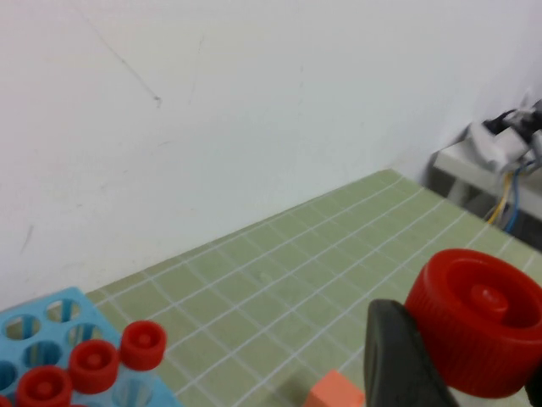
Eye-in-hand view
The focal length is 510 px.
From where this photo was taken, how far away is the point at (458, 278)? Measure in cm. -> 11.4 cm
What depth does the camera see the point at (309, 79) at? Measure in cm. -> 53.2 cm
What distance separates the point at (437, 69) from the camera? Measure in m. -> 0.760 m
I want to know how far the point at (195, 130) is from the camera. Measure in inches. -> 17.4 in
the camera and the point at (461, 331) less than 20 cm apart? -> Yes
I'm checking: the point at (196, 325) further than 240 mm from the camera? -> Yes
